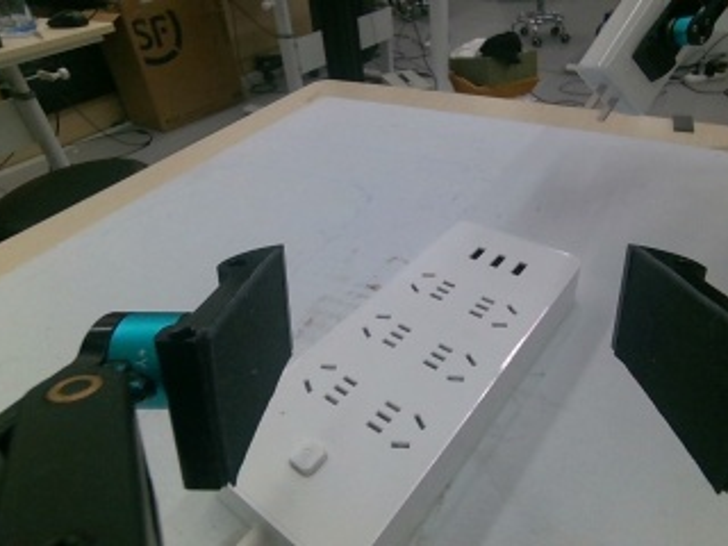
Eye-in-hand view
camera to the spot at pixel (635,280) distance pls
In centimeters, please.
Looks like 9.8 centimeters.
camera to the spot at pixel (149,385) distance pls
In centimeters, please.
Looks like 8.0 centimeters.
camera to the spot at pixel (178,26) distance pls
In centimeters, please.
Looks like 235.7 centimeters.
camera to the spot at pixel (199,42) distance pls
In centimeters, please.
Looks like 245.9 centimeters.
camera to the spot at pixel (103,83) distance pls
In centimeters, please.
Looks like 244.0 centimeters.
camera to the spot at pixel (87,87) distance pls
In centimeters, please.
Looks like 239.0 centimeters.
